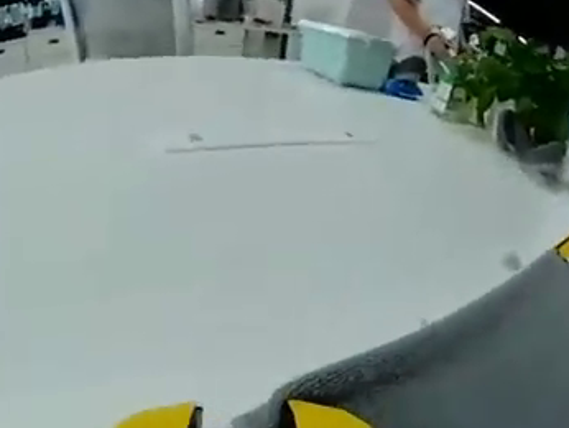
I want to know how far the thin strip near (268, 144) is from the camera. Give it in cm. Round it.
37 centimeters
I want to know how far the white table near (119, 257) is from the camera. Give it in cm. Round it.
19 centimeters
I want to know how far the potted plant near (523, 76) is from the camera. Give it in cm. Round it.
56 centimeters
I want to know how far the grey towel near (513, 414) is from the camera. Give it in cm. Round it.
14 centimeters
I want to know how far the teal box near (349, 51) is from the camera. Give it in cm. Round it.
71 centimeters
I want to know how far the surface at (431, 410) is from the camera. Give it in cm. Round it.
13 centimeters
